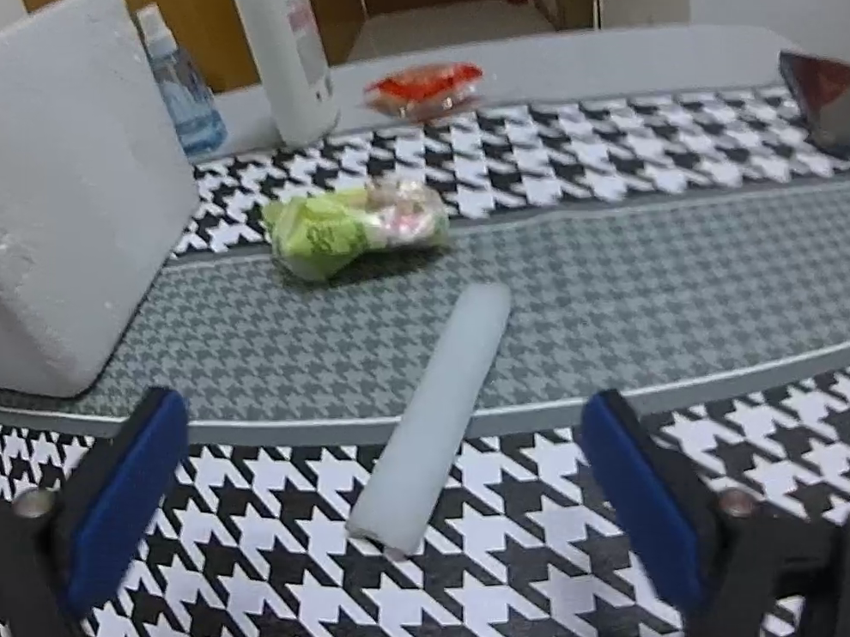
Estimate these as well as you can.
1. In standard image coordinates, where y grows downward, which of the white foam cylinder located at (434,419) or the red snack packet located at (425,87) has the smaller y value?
The red snack packet.
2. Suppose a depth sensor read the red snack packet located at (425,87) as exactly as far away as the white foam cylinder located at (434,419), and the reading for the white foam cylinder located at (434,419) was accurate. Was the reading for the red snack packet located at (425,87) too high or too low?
Too low.
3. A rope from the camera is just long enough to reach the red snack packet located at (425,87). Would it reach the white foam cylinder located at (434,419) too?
Yes.
